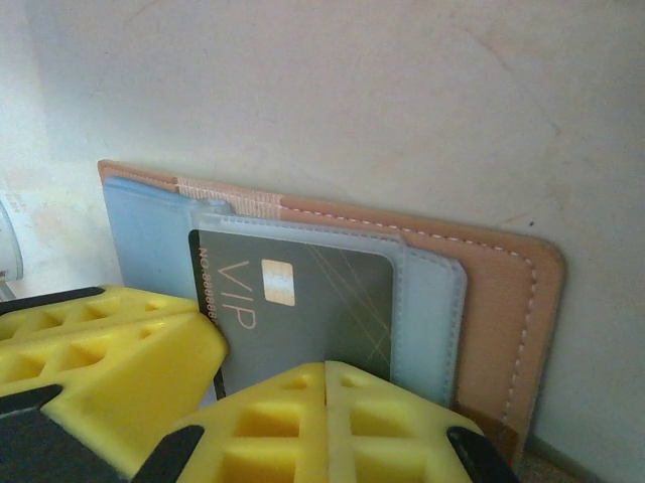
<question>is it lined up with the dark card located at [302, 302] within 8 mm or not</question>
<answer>no</answer>
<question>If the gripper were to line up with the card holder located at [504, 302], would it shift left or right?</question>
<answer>My answer: right.</answer>
